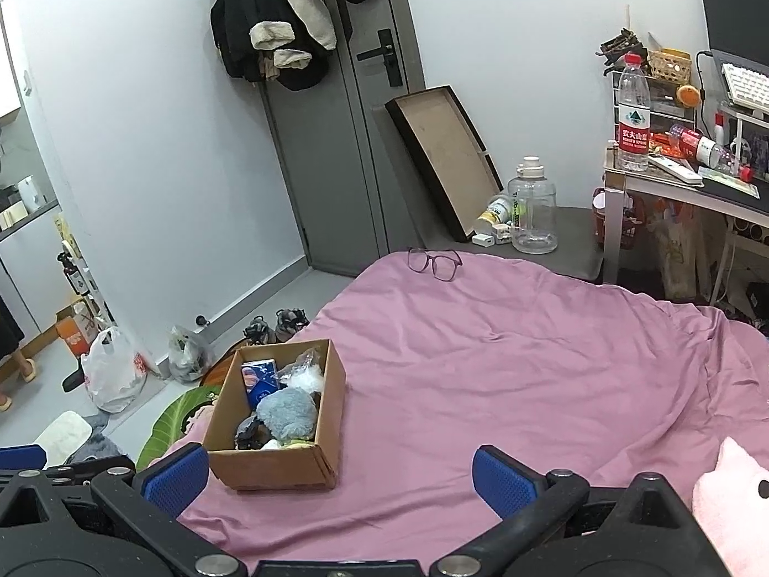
farther target (the blue tissue pack at (261, 375), the cardboard box at (313, 467)): blue tissue pack
the cardboard box at (313, 467) physical width (cm): 17.5
depth reading for the pink cloth at (604, 383) (cm): 49.9
